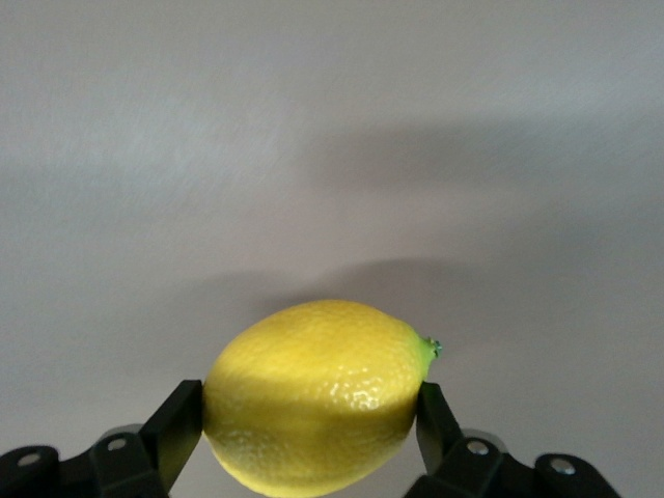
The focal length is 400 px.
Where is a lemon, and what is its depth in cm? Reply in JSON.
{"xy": [309, 394], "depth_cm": 12.9}
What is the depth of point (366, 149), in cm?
19.4
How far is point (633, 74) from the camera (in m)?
0.184
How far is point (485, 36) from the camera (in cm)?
18.0
